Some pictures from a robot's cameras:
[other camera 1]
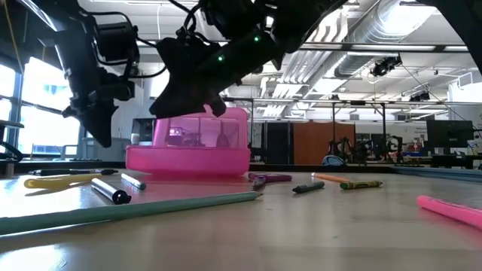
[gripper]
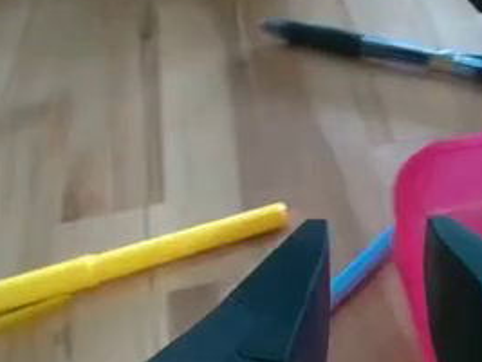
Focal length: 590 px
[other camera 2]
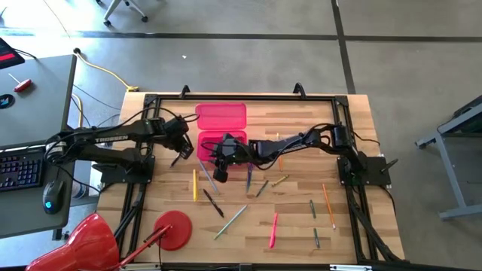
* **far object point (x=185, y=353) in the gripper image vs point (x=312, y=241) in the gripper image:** Point (x=312, y=241) in the gripper image
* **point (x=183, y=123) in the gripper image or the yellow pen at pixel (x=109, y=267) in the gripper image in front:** The yellow pen at pixel (x=109, y=267) in the gripper image
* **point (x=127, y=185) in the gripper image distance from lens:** 0.262 m
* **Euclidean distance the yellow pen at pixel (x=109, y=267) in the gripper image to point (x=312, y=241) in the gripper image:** 0.154 m
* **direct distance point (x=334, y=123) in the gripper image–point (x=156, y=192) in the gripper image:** 0.084 m
